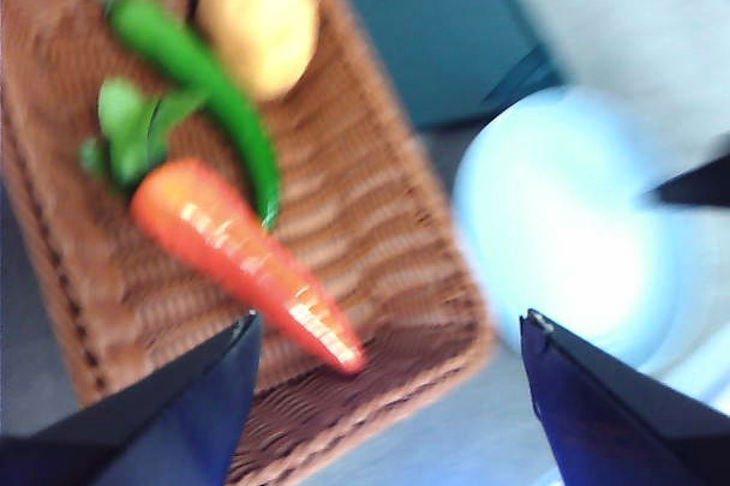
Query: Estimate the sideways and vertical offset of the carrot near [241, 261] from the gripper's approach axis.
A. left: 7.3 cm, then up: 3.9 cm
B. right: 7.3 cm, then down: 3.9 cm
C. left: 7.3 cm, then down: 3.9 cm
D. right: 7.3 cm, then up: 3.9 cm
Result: C. left: 7.3 cm, then down: 3.9 cm
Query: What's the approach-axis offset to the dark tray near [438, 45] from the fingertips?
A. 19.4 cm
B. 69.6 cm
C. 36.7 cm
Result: C. 36.7 cm
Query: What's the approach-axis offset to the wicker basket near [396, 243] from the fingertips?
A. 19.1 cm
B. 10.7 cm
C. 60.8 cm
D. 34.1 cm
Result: A. 19.1 cm
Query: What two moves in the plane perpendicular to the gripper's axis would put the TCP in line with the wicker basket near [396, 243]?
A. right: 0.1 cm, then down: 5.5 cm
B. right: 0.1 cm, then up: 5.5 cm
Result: A. right: 0.1 cm, then down: 5.5 cm
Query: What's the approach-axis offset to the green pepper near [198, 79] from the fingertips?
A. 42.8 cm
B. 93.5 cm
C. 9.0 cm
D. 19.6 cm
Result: D. 19.6 cm
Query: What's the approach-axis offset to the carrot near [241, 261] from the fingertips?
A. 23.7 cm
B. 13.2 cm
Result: B. 13.2 cm
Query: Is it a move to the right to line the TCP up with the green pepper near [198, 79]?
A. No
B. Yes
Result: A. No
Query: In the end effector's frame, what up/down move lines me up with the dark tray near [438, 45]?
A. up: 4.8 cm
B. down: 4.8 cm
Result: A. up: 4.8 cm
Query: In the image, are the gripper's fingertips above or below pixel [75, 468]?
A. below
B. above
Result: B. above
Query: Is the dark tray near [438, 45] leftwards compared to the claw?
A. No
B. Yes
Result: A. No
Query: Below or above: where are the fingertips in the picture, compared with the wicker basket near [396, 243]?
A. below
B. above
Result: A. below
